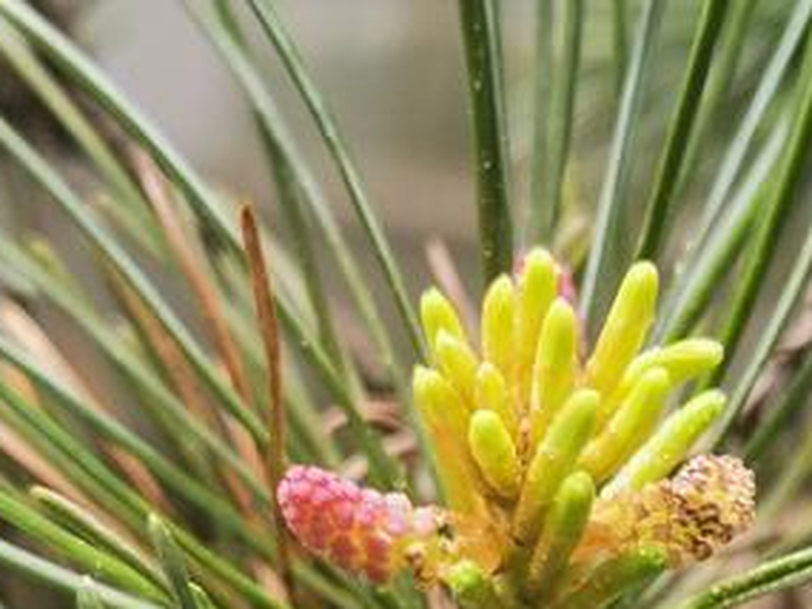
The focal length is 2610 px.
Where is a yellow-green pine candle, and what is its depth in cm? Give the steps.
Position in the image: (554, 462)
Endpoints: (517, 539), (588, 391)
Apparent size = √((588 − 517)² + (539 − 391)²) = 164 px
Physical size ≈ 1.2 cm
Distance from the camera = focal length × physical size ÷ apparent size = 2610 × 1.2 ÷ 164 = 19.1 cm
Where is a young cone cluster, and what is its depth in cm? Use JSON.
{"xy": [554, 502], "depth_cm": 19.3}
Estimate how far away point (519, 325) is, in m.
0.196
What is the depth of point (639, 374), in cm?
19.5
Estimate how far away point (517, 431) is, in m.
0.198
